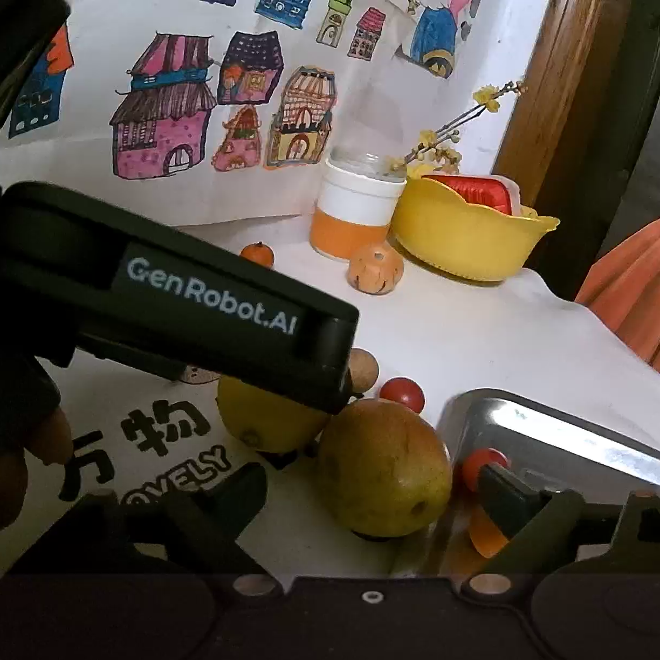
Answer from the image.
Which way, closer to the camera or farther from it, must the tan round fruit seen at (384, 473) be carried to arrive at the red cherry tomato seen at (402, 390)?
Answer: farther
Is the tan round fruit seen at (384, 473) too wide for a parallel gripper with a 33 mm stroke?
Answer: Yes.
